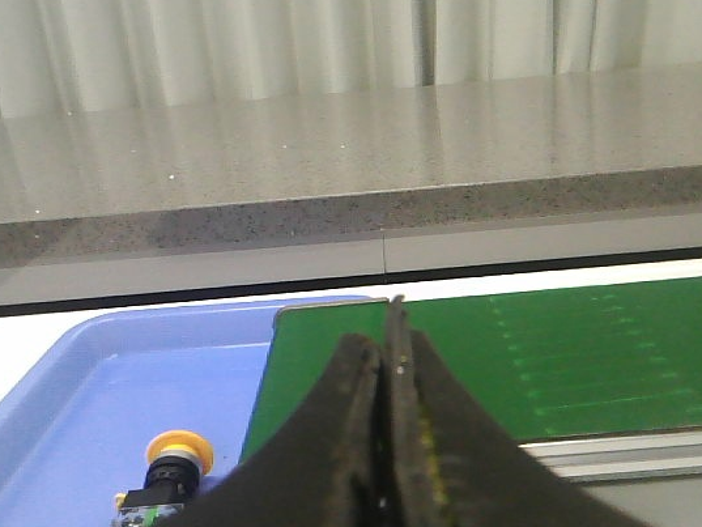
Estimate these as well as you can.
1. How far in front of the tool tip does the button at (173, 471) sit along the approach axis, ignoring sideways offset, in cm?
17.6 cm
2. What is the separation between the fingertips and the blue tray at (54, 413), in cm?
39.3 cm
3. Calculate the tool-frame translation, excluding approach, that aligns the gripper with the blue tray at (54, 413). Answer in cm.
left: 21.3 cm / down: 19.4 cm
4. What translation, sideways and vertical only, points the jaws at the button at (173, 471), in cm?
left: 10.5 cm / down: 16.4 cm
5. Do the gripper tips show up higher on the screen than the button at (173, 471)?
yes
